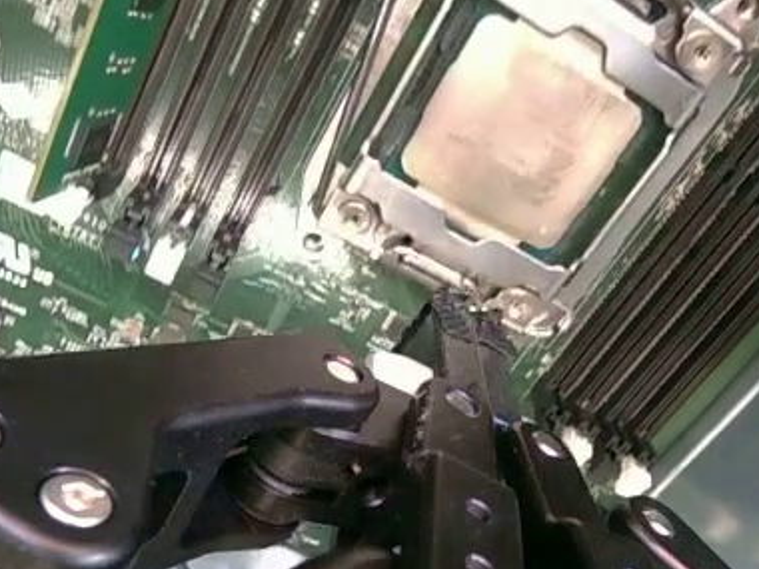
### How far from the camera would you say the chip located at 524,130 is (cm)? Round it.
17 centimetres

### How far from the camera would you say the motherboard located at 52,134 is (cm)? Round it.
15 centimetres

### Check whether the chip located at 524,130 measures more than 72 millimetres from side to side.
no

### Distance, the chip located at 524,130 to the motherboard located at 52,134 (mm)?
96 millimetres

